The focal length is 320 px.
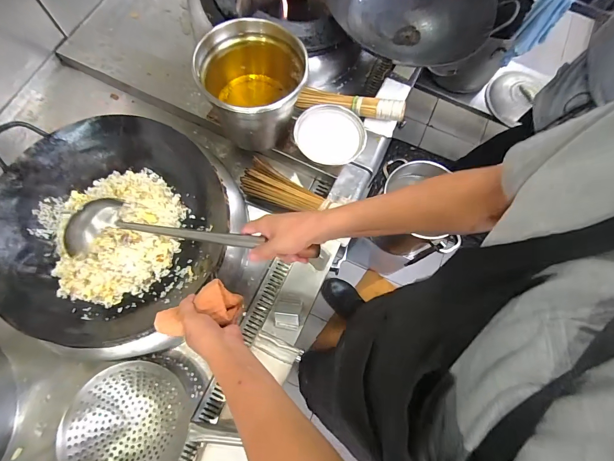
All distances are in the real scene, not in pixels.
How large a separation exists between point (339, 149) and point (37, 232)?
65.2cm

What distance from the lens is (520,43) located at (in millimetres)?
1127

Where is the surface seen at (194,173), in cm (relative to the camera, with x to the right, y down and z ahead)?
(-24.1, -12.3, 68.0)

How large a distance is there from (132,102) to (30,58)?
11.29 inches

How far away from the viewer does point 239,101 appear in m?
0.730

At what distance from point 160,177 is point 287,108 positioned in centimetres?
31.4

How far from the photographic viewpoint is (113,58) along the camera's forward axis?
871mm

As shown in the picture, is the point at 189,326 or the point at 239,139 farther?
the point at 239,139

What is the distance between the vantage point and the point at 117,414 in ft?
2.122

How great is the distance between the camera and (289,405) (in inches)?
15.42

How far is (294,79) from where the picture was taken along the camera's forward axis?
0.746 m

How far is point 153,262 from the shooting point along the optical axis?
0.645 metres

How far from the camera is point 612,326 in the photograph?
0.159m

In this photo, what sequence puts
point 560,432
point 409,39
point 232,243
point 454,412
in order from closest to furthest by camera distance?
point 560,432 < point 454,412 < point 232,243 < point 409,39

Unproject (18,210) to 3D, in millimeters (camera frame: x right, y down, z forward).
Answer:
(-564, -39, 612)

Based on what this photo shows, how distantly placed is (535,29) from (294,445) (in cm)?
139.6

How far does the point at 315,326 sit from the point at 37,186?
1.107 metres

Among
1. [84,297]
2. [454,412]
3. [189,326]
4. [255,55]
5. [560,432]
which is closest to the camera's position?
[560,432]

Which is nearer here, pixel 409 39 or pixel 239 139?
pixel 239 139

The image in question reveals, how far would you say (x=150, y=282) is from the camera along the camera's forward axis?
24.95 inches

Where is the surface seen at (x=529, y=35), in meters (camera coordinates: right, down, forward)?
(0.747, -0.657, 1.098)

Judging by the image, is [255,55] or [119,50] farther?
[119,50]

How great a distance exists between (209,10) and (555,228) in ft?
3.057
